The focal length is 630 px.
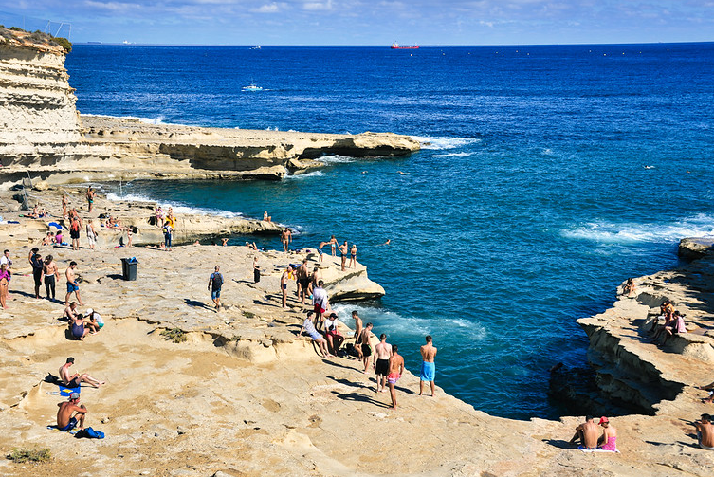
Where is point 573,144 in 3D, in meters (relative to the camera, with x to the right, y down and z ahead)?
(24.34, -10.57, 71.23)

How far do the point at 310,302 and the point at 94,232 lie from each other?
14.0 m

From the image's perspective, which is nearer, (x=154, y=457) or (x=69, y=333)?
(x=154, y=457)

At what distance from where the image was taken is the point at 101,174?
166ft

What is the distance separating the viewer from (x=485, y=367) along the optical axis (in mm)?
25810

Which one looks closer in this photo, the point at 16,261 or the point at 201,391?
the point at 201,391

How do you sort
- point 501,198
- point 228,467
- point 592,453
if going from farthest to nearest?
point 501,198, point 592,453, point 228,467

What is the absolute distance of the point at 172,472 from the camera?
12539 mm

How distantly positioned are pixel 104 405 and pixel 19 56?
31.3 m

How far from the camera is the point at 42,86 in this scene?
134 feet

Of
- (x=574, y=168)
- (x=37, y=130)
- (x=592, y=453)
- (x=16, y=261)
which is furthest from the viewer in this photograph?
(x=574, y=168)

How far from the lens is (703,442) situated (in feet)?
53.3

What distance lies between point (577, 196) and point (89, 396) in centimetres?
4290

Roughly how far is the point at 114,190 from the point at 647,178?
1764 inches

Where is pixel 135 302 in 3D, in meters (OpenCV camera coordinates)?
(-7.76, 2.25, 22.09)

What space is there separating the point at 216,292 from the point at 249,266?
782 centimetres

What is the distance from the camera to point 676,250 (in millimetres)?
38782

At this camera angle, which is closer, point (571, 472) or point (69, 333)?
point (571, 472)

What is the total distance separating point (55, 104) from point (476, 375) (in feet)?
113

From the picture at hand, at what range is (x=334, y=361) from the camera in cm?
2016

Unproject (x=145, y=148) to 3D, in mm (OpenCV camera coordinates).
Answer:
(-17854, -7607, 53245)

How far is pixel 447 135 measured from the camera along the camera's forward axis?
3111 inches

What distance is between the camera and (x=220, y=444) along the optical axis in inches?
558
